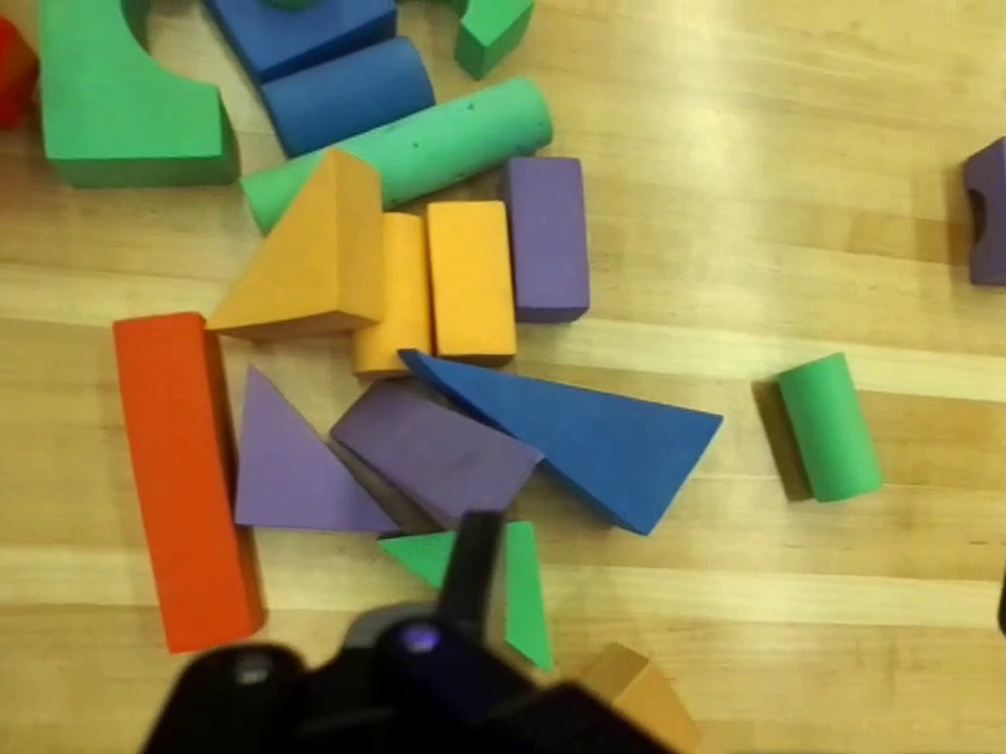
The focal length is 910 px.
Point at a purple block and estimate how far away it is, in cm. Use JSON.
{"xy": [436, 449], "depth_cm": 37.6}
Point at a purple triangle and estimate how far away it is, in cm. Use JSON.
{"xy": [298, 467], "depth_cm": 41.8}
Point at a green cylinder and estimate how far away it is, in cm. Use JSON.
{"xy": [830, 429], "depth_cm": 48.1}
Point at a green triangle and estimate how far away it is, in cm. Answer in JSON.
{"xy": [530, 598], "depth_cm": 43.6}
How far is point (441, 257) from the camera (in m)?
0.441
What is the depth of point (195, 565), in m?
0.405
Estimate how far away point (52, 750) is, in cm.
42.1
